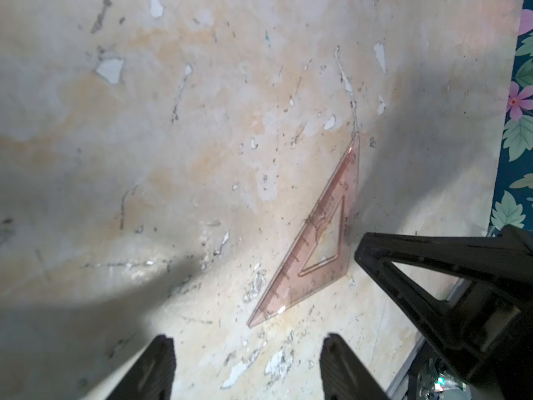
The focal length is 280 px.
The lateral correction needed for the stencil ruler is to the right.
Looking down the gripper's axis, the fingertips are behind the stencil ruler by 0.056 metres.
